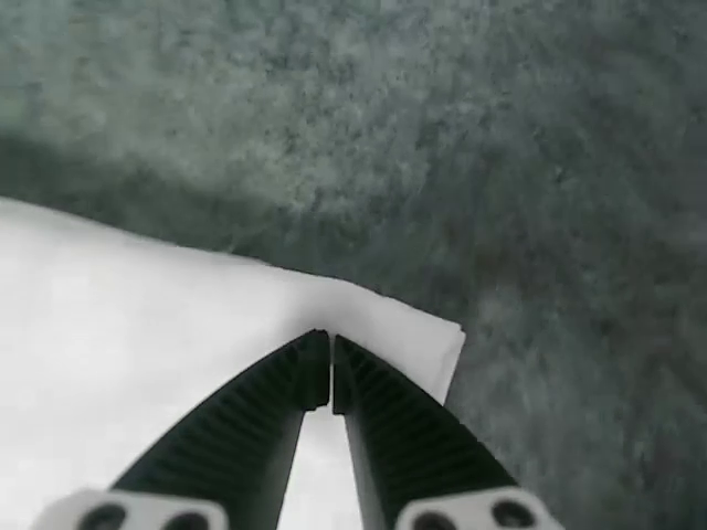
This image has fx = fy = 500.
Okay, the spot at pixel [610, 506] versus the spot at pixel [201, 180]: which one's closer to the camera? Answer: spot at pixel [201, 180]
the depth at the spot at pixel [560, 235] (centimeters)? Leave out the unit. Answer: 13.9
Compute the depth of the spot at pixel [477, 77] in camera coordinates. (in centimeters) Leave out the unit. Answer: 13.1
